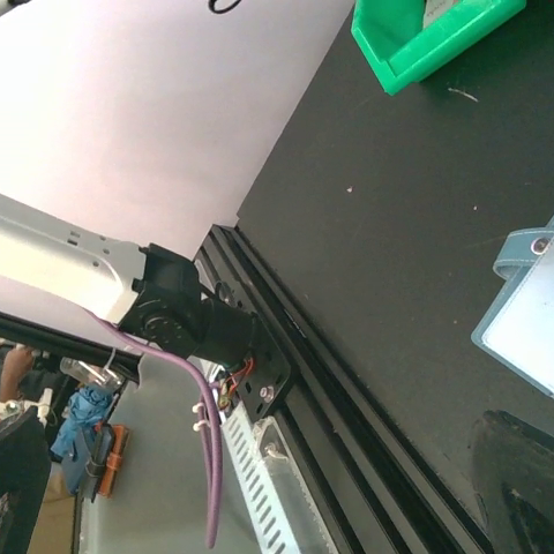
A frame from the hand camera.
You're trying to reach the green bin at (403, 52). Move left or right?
right

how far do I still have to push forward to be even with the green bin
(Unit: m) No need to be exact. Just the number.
0.36

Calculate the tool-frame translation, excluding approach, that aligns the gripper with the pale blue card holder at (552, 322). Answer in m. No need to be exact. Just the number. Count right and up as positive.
(+0.15, -0.05)

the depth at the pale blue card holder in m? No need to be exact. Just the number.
0.23

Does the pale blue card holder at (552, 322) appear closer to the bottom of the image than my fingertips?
no

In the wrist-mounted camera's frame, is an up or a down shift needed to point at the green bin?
up

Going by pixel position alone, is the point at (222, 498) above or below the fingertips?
below

